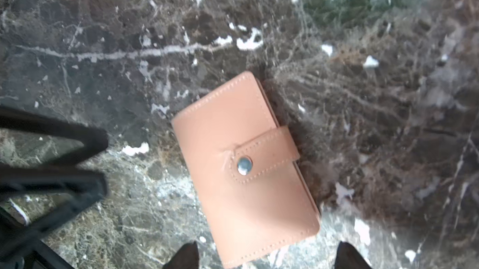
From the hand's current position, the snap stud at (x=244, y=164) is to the left.
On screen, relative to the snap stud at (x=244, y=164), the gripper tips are lower.
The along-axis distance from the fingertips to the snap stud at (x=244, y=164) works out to 2.2 in.
